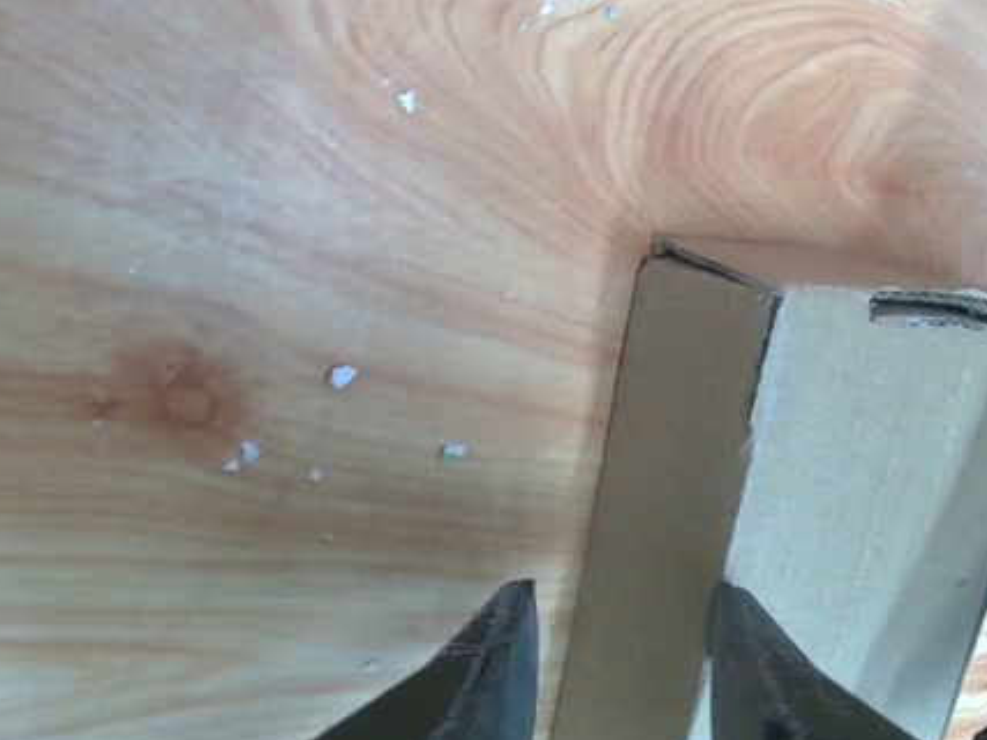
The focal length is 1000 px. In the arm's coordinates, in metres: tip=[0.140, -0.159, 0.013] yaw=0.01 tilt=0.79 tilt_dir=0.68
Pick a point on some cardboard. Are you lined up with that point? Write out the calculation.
Cardboard: at (830, 385)
Where the gripper would land if it went straight down: (556, 560)
Gap right in the picture ≈ 0.028 m
Gap up in the picture ≈ 0.032 m
Picture right, in the arm's axes = (cos(yaw), sin(yaw)) = (cos(0.01), sin(0.01)) = (1.000, 0.010)
Picture up, in the arm's axes = (-sin(yaw), cos(yaw)) = (-0.010, 1.000)
Move = gap right × picture right + gap up × picture up = 0.028 × (1.000, 0.010) + 0.032 × (-0.010, 1.000) = (0.028, 0.032) m
Target = tip + move = (0.140, -0.159) + (0.028, 0.032) = (0.168, -0.127) m
Distance to move = √(0.028² + 0.032²) = 0.043 m
Lined up (within 0.02 m)? 0.043 ≥ 0.02, so no
